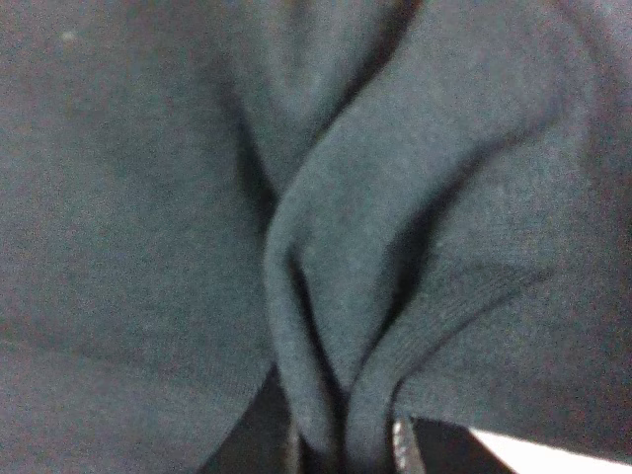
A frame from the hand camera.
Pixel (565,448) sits 11.0cm from the camera.
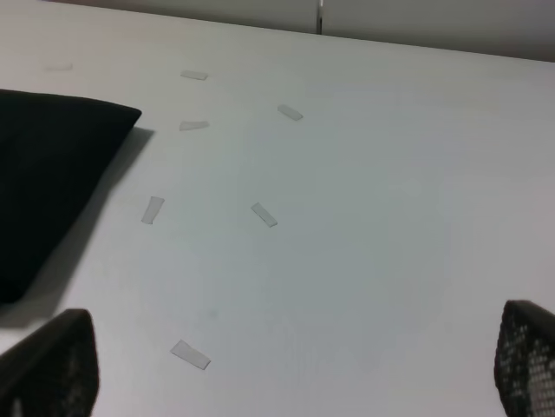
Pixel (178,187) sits 48.0cm from the camera.
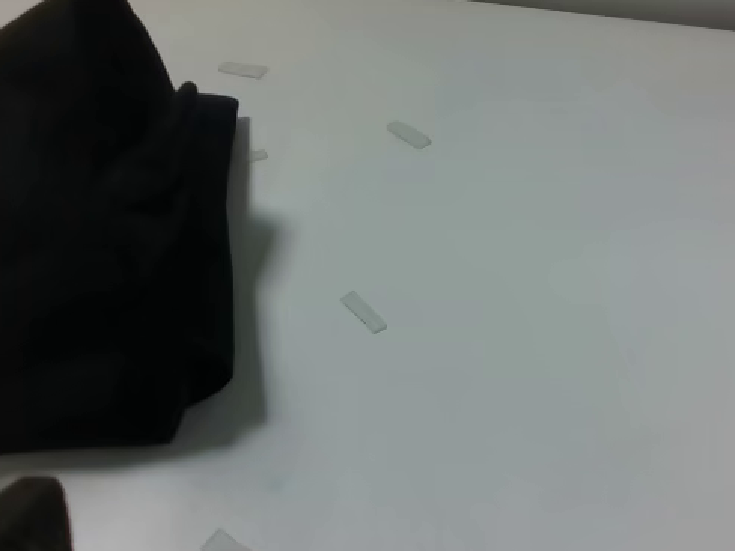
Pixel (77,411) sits 39.3cm from the camera.
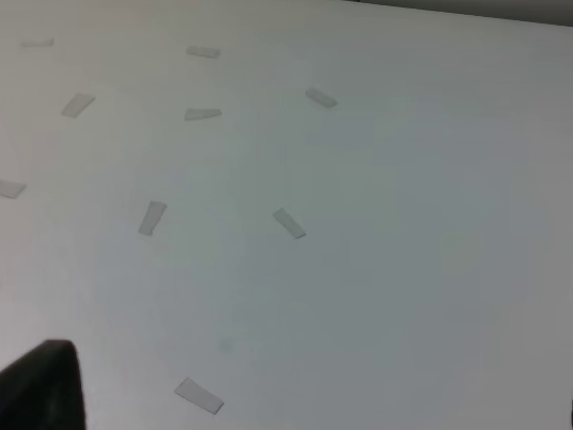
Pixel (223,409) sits 36.2cm from the camera.
